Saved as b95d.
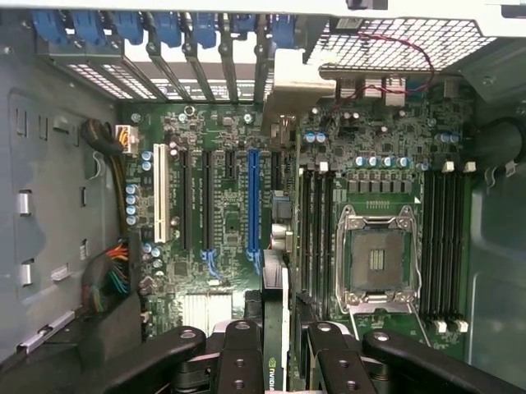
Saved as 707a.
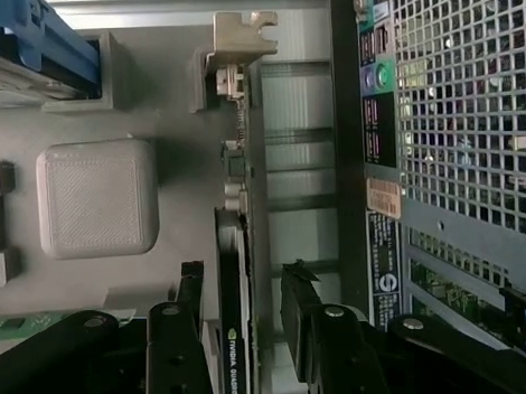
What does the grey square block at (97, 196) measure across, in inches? 1.1 inches
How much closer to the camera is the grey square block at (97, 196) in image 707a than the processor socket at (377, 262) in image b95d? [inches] 7.7 inches
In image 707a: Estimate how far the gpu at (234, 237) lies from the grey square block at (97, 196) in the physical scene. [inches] 3.3 inches
